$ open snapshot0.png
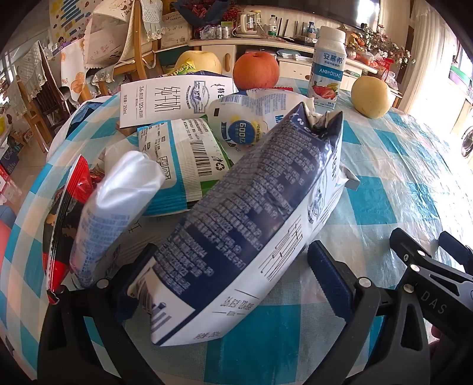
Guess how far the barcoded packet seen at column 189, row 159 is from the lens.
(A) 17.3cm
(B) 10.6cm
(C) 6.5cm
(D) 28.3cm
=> (B)
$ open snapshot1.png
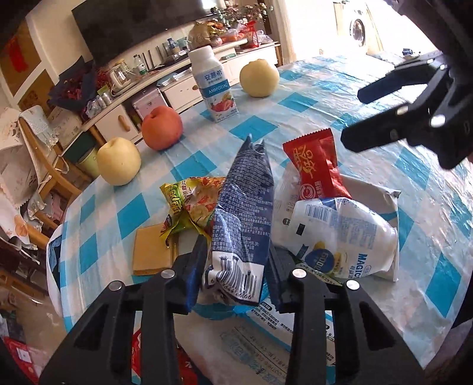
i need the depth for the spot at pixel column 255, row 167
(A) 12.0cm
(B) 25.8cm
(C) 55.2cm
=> (A)
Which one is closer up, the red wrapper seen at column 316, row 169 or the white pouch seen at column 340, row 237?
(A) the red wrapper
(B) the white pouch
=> (B)
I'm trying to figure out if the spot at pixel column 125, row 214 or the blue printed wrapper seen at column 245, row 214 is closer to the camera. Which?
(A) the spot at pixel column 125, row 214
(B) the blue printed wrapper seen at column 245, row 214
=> (B)
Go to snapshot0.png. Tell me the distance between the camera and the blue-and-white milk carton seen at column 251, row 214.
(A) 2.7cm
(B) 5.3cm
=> (B)
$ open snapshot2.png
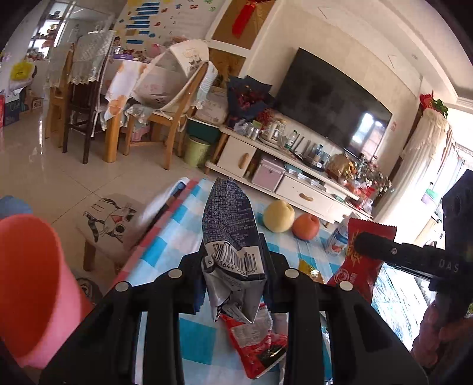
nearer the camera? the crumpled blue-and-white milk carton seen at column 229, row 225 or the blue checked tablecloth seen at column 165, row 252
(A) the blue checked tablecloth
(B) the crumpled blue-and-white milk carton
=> (B)
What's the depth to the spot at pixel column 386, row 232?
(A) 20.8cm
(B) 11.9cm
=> (B)
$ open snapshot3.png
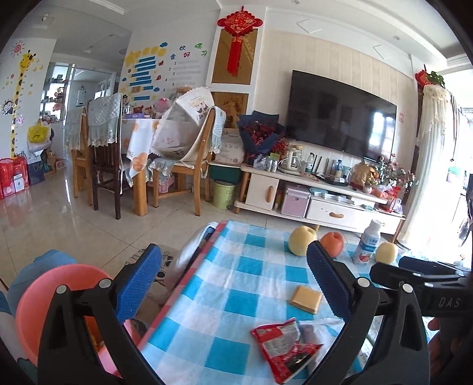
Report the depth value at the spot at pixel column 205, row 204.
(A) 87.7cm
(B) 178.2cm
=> (B)
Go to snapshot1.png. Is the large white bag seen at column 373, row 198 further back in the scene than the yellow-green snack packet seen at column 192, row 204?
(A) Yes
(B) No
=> (B)
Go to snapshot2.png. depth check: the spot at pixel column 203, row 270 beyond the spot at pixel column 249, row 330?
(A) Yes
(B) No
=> (B)
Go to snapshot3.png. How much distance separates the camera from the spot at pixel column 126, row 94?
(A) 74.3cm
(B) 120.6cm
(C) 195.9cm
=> (C)
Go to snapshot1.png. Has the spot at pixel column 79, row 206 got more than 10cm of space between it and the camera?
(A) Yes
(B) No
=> (A)
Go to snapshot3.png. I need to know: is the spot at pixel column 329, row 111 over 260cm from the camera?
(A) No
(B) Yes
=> (A)
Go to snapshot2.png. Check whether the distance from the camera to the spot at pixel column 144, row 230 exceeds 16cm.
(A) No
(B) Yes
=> (B)
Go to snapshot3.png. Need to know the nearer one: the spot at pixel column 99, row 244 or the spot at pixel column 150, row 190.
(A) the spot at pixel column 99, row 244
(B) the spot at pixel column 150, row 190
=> (A)
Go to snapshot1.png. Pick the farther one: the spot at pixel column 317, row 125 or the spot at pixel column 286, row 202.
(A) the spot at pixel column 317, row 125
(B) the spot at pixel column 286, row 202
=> (A)
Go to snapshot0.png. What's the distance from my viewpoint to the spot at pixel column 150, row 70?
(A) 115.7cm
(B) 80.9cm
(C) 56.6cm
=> (A)
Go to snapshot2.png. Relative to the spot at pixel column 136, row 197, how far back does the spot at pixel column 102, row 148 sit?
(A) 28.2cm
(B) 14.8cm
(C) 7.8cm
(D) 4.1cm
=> (A)
